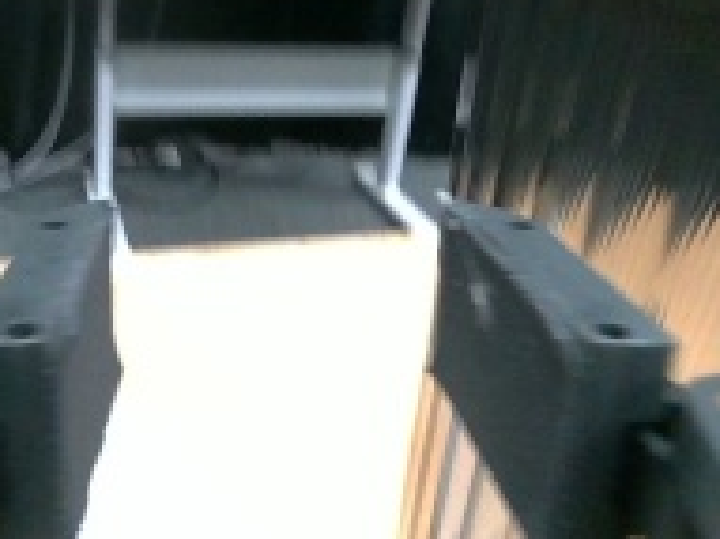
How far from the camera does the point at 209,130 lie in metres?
2.203

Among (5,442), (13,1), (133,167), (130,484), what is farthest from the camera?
(133,167)

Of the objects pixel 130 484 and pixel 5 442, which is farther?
pixel 130 484

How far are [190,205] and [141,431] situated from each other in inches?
63.94

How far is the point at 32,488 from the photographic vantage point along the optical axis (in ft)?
0.241

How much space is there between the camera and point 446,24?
7.219 ft

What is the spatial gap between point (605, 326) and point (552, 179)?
0.056 meters

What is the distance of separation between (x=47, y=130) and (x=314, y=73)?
673mm

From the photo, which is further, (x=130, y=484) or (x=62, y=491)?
(x=130, y=484)

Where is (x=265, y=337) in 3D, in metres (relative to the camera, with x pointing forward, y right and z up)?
(0.460, -0.054, -0.038)

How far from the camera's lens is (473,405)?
9.8cm

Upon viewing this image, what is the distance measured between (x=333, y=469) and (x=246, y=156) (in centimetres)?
194.6

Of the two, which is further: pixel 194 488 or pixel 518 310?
pixel 194 488

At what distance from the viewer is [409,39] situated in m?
1.974

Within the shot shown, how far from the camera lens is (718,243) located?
10.5 cm

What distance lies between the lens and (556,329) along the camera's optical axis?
0.265ft

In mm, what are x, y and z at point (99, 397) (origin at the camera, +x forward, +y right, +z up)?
(87, -28, -14)

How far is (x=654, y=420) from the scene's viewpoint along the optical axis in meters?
0.080

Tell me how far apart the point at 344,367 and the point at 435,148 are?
79.30 inches

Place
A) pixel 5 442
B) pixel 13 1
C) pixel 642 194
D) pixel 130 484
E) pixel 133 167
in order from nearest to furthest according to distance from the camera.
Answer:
1. pixel 5 442
2. pixel 642 194
3. pixel 130 484
4. pixel 13 1
5. pixel 133 167

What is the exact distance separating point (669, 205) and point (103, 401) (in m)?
0.073

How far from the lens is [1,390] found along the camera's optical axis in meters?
0.070

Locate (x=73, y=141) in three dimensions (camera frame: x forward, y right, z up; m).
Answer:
(1.943, -0.712, 0.319)
